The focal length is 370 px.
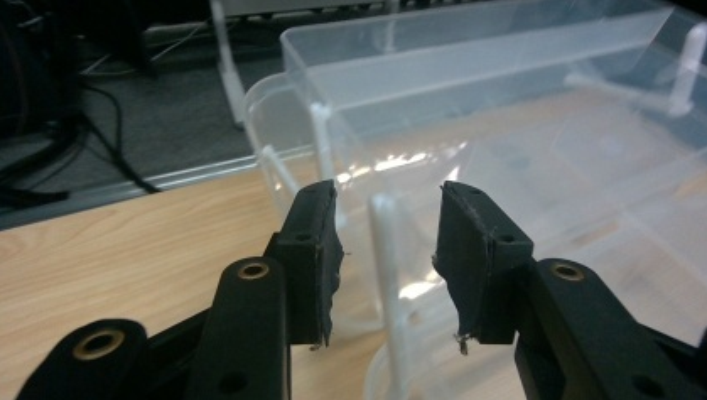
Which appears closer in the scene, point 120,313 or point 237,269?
point 237,269

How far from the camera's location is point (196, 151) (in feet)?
4.145

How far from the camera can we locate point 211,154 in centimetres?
125.8

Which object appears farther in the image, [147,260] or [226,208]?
[226,208]

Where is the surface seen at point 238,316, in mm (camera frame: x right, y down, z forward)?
(-19, 19, 61)

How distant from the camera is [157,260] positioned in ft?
1.043

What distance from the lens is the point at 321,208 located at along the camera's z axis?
3.64 inches

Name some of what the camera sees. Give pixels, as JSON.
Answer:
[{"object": "thin white hinge strut", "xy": [385, 277]}]

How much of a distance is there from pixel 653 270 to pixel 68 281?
1.690 feet

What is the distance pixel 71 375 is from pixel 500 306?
77mm

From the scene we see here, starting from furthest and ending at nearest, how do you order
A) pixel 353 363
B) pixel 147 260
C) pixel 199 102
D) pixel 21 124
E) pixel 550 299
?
pixel 199 102, pixel 21 124, pixel 147 260, pixel 353 363, pixel 550 299

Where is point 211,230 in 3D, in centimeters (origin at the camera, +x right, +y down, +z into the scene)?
(-13.3, 2.8, 34.3)

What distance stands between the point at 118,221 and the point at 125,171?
982 mm

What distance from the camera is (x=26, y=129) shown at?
1.189 m

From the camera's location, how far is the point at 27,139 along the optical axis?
1.206 m

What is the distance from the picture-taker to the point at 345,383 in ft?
0.872

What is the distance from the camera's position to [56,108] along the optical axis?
45.85 inches

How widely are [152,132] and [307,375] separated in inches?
51.05
